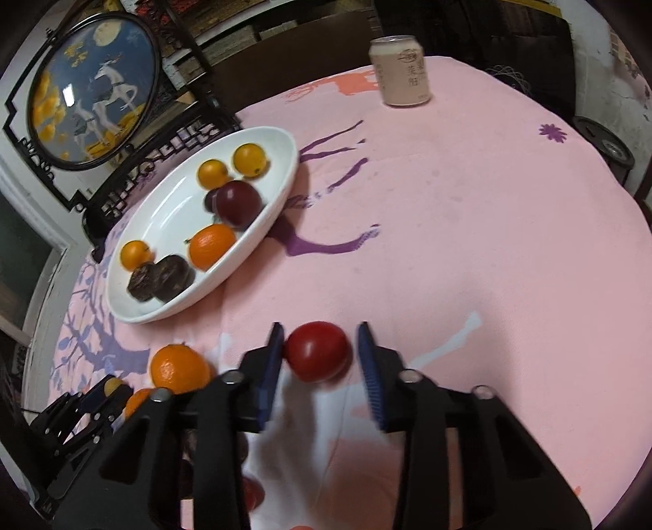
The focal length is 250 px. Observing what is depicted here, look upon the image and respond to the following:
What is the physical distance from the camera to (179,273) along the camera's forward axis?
174mm

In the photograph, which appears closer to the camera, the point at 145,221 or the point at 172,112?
the point at 145,221

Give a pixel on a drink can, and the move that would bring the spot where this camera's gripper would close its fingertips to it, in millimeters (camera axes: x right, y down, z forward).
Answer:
[401,71], offset (88, -255, 79)

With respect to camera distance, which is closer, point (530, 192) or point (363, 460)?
point (363, 460)

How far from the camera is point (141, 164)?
35.1 cm

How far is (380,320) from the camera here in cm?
13.0

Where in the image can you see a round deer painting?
[94, 97]

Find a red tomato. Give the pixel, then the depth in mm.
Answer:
(319, 350), 109 mm

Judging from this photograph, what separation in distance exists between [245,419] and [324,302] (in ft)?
0.309

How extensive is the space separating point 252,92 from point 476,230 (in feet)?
3.645

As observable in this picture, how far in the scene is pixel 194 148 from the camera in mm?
393

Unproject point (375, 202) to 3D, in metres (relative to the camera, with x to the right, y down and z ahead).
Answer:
(0.039, -0.046, 0.177)

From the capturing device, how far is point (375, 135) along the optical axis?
227 millimetres

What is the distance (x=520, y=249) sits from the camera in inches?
4.61

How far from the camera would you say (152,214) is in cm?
28.2

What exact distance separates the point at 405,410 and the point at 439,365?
0.052 m

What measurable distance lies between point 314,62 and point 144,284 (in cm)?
102.3

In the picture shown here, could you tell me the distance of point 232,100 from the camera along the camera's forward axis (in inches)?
35.01

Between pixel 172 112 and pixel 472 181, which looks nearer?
pixel 472 181

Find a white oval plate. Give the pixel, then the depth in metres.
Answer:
(281, 162), 0.224 metres

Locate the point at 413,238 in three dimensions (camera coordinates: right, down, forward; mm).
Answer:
(57, -17, 150)
